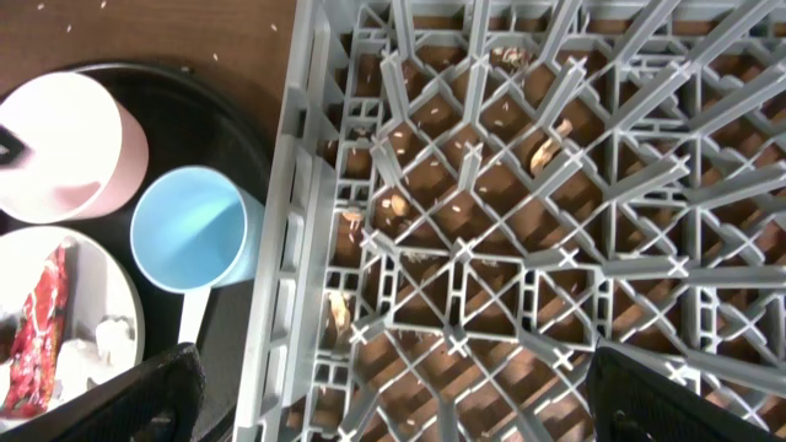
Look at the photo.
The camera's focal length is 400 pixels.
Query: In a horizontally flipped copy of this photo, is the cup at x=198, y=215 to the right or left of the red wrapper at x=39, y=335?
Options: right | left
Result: left
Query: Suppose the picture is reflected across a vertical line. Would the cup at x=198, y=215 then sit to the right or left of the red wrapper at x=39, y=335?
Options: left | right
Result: left
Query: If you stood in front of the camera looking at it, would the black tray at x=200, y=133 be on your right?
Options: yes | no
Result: yes
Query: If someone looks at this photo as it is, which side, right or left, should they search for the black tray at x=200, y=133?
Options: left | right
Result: left
